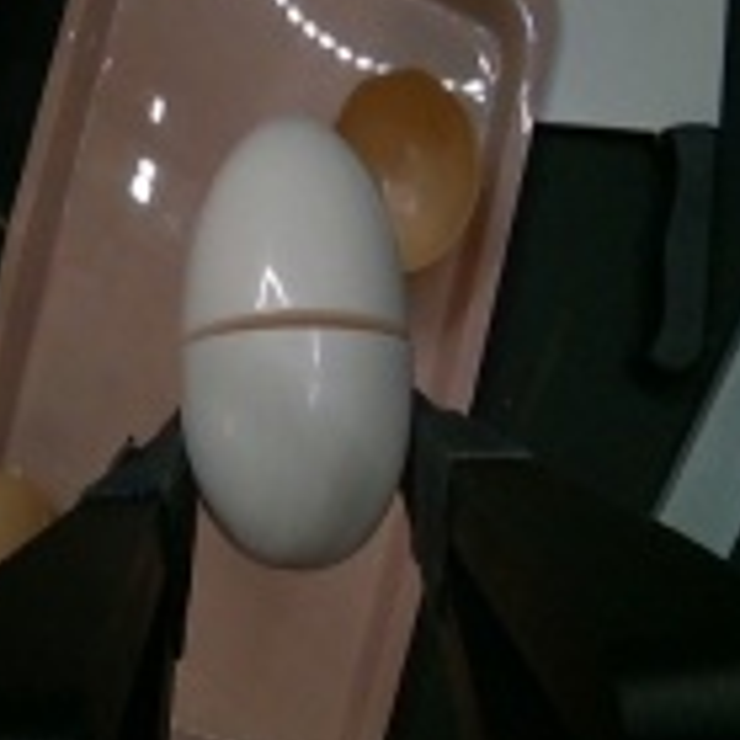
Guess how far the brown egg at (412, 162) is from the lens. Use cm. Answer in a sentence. The brown egg at (412, 162) sits 23.1 cm from the camera.
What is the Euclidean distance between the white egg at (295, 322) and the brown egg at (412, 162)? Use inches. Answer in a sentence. The segment joining the white egg at (295, 322) and the brown egg at (412, 162) has a length of 4.9 in.
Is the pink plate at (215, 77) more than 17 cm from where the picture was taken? Yes.
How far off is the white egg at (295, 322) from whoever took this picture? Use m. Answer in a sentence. The white egg at (295, 322) appears at a camera distance of 0.114 m.
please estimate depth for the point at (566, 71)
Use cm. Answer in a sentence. The point at (566, 71) appears at a camera distance of 24.5 cm.
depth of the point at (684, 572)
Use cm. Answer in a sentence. The point at (684, 572) sits 9.2 cm from the camera.
